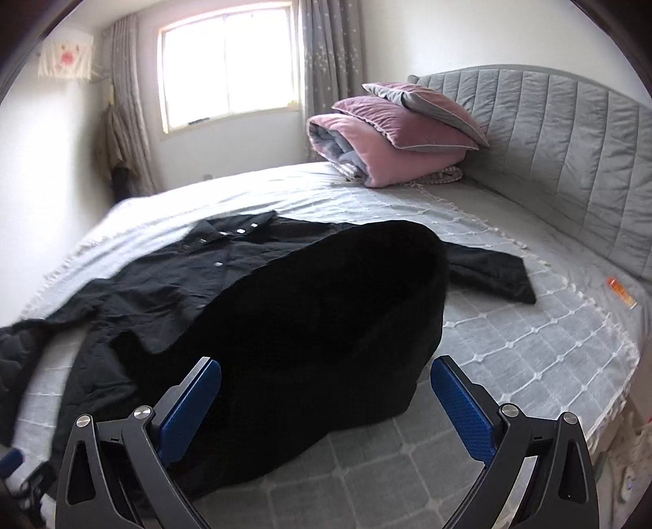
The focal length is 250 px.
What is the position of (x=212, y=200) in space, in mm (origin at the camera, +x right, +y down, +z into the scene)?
(-477, -353, 925)

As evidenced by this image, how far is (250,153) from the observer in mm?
2116

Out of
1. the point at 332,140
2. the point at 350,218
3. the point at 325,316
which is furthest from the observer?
the point at 332,140

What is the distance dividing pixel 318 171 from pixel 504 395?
125.7 cm

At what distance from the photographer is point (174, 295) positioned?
0.375m

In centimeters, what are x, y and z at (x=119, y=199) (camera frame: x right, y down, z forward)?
(-190.7, -78.9, 160.7)

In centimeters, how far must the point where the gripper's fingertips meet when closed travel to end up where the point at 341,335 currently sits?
3.9

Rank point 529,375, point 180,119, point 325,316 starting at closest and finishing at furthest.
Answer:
1. point 325,316
2. point 529,375
3. point 180,119

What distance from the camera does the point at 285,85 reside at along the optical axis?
191.1cm

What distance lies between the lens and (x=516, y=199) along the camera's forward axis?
727 mm

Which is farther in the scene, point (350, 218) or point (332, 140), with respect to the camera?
point (332, 140)

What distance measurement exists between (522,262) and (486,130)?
76.4 centimetres

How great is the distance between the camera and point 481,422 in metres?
0.064

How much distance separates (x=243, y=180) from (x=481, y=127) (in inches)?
47.36

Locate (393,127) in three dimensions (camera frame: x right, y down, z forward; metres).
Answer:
(0.230, -0.551, 0.731)

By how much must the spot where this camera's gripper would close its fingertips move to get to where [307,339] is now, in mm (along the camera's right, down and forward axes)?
(-15, 1, 39)

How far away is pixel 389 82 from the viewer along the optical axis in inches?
33.72

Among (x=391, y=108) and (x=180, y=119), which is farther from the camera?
(x=180, y=119)

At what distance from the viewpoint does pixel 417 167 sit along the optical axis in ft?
2.809

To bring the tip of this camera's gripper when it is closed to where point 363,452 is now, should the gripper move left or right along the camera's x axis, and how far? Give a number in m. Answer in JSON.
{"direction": "right", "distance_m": 0.034}

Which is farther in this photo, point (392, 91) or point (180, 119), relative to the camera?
point (180, 119)

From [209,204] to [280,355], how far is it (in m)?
0.929

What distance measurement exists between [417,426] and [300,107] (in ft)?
8.318

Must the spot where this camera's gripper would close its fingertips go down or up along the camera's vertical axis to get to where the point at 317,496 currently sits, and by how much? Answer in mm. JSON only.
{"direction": "down", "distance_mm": 156}

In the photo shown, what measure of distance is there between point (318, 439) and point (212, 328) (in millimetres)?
149

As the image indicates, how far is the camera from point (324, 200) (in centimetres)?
80.2

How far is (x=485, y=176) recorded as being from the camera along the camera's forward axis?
0.852m
